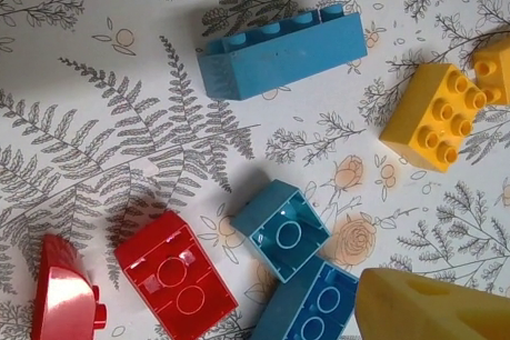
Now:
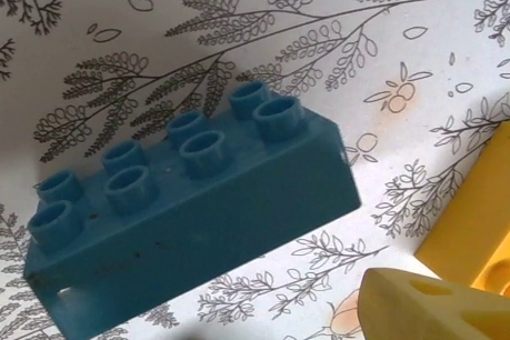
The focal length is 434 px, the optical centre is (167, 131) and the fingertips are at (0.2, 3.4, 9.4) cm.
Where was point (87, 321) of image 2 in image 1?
[254, 81]
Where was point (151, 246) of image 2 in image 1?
[283, 51]
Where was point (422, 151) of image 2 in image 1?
[382, 73]
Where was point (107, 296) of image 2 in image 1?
[264, 70]
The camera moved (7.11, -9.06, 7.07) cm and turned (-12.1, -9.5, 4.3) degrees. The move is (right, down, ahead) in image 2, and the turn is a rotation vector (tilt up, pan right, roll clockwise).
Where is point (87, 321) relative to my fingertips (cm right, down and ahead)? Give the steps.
Match in image 1: (254, 81)
Lens distortion: small
Without the rotation = (254, 81) rotated by (12.1, 9.5, -4.3) degrees = (331, -31)
Parallax in y = -31 − 321 = -352 px
Pixels from centre = -31 − 131 = -162 px
Depth = (focal length × move down − pixels from centre × move ahead) / parallax = (434 × (-9.06) − (-162) × 7.07) / (-352) = (-3932.04 − (-1145.34)) / (-352) = -2786.7 / (-352) = 7.9 cm
Right of the camera = (x − centre x) × depth / focal length = (87 − 167) × 7.9 / 434 = -1.5 cm
Down from the camera = (y − centre y) × depth / focal length = (321 − 131) × 7.9 / 434 = 3.5 cm
From the fingertips = (right, down, depth) − fingertips = (-1.5, 3.5, 7.9) − (0.2, 3.4, 9.4) = (-1.7, 0.1, -1.5) cm
Is that point where the fingertips would close? yes
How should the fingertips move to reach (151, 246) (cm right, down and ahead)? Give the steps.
Match in image 1: (283, 51)
Lens distortion: small
Without the rotation = (283, 51) rotated by (12.1, 9.5, -4.3) degrees = (365, -71)
Parallax in y = -71 − 246 = -317 px
Pixels from centre = -71 − 131 = -202 px
Depth = (focal length × move down − pixels from centre × move ahead) / parallax = (434 × (-9.06) − (-202) × 7.07) / (-317) = (-3932.04 − (-1428.14)) / (-317) = -2503.9 / (-317) = 7.9 cm
Right of the camera = (x − centre x) × depth / focal length = (151 − 167) × 7.9 / 434 = -0.3 cm
Down from the camera = (y − centre y) × depth / focal length = (246 − 131) × 7.9 / 434 = 2.1 cm
From the fingertips = (right, down, depth) − fingertips = (-0.3, 2.1, 7.9) − (0.2, 3.4, 9.4) = (-0.5, -1.3, -1.5) cm
Is that point where the fingertips would close? no
